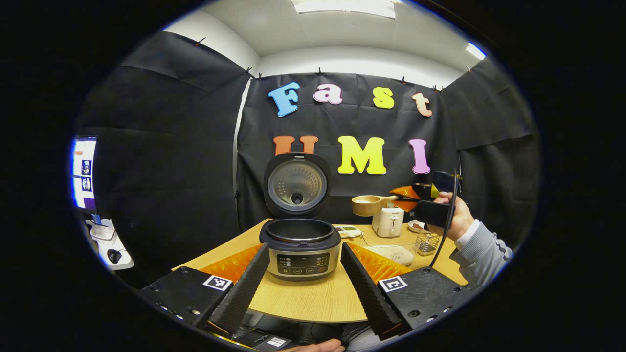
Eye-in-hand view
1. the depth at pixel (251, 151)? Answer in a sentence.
Looking through the camera, pixel (251, 151) is about 41.0 inches away.
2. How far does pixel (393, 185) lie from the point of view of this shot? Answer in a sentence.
From where the picture was taken, pixel (393, 185) is about 37.0 inches away.
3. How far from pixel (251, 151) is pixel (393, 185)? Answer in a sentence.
Taking depth into account, pixel (393, 185) and pixel (251, 151) are 40.2 inches apart.
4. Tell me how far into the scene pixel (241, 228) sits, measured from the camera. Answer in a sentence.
Pixel (241, 228) has a depth from the camera of 41.5 inches.
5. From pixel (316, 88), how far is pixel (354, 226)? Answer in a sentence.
Taking depth into account, pixel (316, 88) and pixel (354, 226) are 45.4 inches apart.
